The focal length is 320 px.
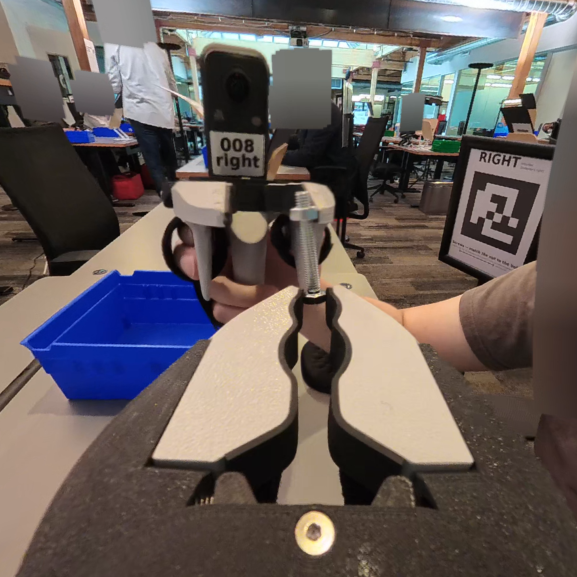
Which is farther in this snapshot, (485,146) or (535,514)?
(485,146)

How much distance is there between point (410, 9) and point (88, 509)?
6922 millimetres

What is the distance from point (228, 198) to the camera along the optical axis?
0.410ft

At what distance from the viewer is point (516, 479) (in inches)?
2.16

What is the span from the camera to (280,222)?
0.201 metres

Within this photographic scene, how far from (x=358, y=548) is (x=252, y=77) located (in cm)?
25.6

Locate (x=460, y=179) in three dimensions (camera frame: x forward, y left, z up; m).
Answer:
(0.750, -0.417, 0.260)

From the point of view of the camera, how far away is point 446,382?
0.078 m

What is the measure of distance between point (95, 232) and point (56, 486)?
131.6cm

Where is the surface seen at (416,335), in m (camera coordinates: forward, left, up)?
(0.402, -0.170, -0.063)

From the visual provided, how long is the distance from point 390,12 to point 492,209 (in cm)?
611.4

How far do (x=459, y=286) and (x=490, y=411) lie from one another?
8.437ft

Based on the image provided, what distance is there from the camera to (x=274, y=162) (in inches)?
51.90

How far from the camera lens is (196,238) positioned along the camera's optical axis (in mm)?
150

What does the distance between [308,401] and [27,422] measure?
13.76 inches

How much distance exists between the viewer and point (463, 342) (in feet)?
1.185

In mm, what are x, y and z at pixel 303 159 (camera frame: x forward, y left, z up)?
(2101, -111, 813)

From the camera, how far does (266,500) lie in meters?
0.311

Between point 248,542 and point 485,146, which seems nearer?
point 248,542

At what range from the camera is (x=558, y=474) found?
11.67 inches
